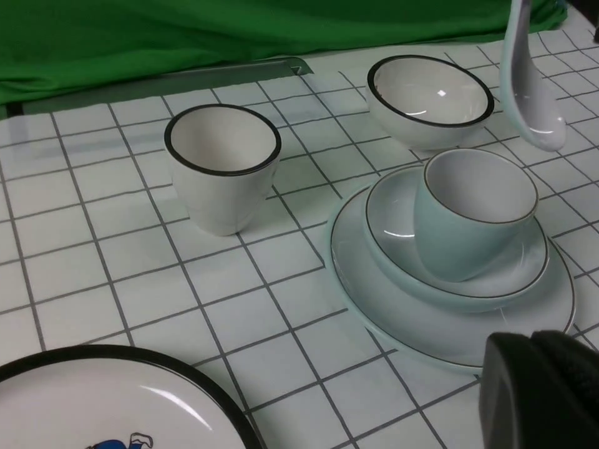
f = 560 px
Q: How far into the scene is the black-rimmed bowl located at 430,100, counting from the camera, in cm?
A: 54 cm
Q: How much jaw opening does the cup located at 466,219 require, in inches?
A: 4 in
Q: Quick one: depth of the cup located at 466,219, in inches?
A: 14 in
